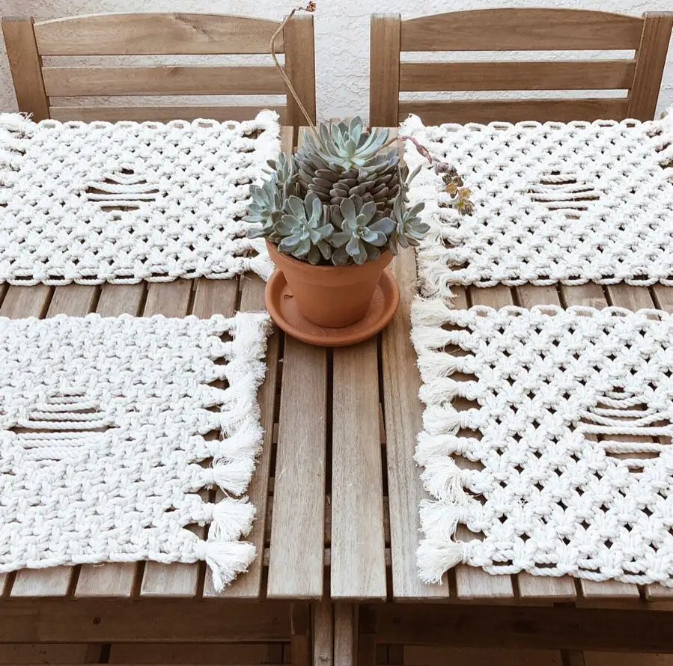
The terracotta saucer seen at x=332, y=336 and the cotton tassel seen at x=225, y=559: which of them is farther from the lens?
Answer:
The terracotta saucer is further.
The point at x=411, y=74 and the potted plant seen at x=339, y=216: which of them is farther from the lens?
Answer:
The point at x=411, y=74 is further.
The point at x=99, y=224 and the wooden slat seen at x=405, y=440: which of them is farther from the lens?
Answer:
The point at x=99, y=224 is further.
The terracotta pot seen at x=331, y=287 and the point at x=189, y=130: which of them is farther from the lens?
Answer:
The point at x=189, y=130 is further.
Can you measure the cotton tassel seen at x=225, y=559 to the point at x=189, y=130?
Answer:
Somewhere around 703 millimeters.
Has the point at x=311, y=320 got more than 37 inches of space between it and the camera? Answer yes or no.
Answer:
Yes.
